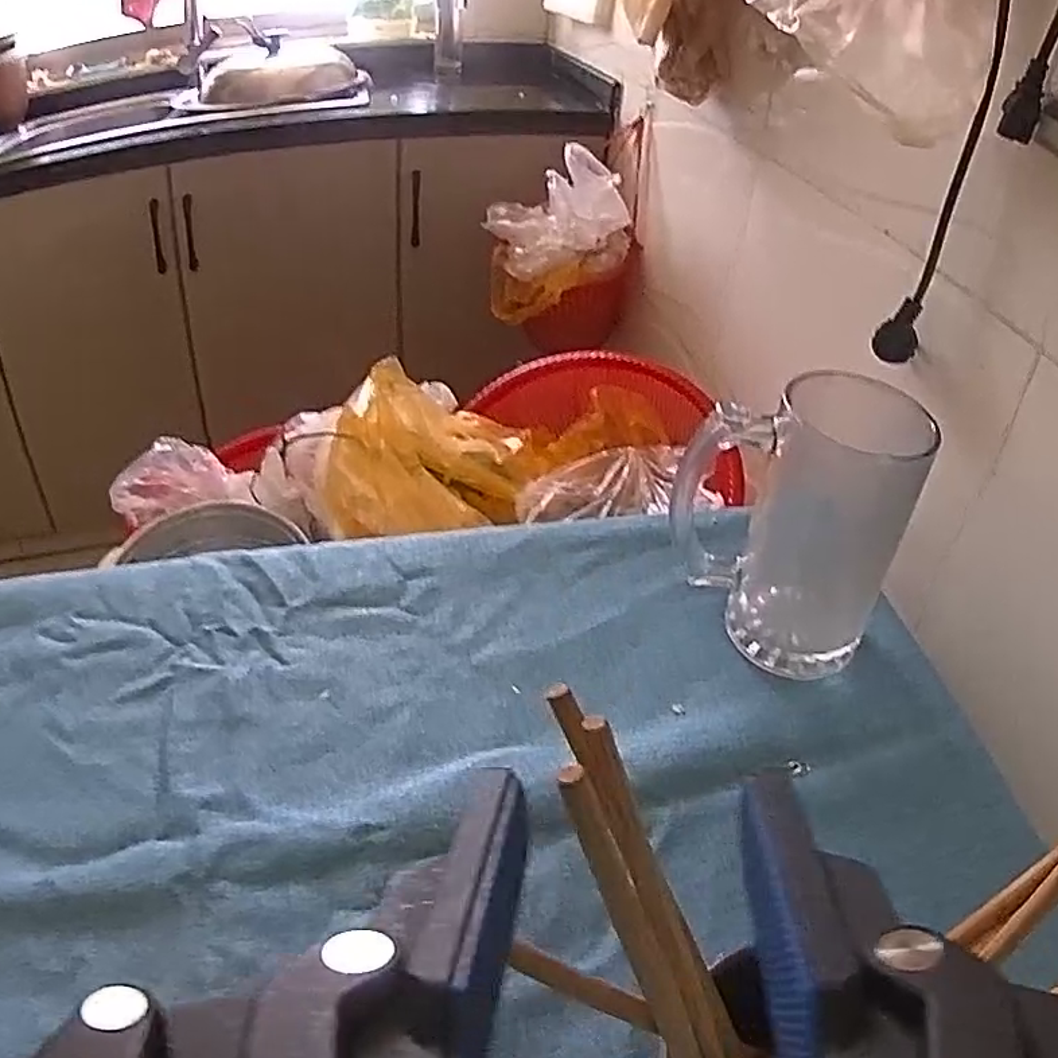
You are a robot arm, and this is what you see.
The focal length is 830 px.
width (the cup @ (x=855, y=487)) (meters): 0.117
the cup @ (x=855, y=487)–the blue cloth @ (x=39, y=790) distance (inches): 16.7
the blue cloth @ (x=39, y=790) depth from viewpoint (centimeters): 31.8
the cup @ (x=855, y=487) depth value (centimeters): 37.4
